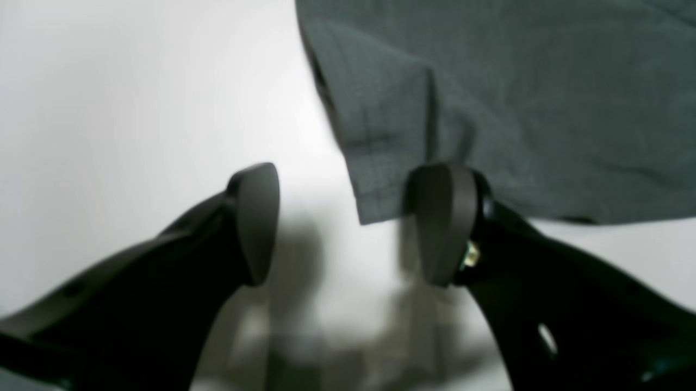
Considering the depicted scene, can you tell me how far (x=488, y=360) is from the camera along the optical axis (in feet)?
0.455

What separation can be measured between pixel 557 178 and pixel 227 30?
14.3cm

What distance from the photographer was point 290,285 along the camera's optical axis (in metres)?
0.127

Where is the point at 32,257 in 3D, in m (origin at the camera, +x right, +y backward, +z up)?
(-0.126, -0.114, -0.023)

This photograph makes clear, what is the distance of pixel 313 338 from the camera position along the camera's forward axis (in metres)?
0.131

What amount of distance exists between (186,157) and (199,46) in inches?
1.58

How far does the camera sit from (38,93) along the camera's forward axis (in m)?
0.103

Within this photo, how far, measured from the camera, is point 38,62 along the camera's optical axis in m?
0.101

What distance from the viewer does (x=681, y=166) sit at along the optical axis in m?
0.125

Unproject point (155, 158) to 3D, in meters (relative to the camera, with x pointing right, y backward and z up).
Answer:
(-0.074, -0.111, 0.015)

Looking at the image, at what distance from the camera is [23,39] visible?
0.099 m

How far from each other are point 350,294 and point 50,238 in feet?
0.396

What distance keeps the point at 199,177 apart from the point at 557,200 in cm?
14.6

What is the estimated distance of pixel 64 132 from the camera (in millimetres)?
106

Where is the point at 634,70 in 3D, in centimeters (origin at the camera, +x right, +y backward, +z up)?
(11.7, -12.1, 5.3)

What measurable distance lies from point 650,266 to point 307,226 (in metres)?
0.160

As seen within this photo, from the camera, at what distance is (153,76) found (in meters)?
0.105
